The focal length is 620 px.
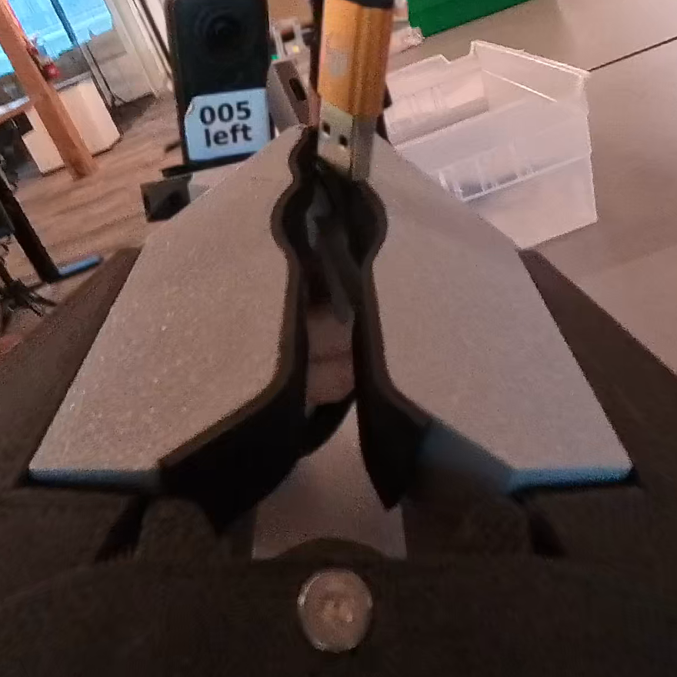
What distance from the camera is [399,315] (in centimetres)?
8.4

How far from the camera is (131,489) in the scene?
0.225 feet

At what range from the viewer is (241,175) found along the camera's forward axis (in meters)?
0.11

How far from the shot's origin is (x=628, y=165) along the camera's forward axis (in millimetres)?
471

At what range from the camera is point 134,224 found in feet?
12.90

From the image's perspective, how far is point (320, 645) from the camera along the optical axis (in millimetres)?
57

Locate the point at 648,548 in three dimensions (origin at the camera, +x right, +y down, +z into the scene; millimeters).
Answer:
(29, 18, 65)

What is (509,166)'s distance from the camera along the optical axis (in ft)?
1.19

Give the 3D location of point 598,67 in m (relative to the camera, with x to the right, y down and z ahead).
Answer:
(0.323, -0.339, 0.702)

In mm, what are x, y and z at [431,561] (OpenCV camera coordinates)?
(8, 17, 60)

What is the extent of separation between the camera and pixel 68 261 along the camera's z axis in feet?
12.20

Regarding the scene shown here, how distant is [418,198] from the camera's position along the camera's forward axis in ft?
0.34
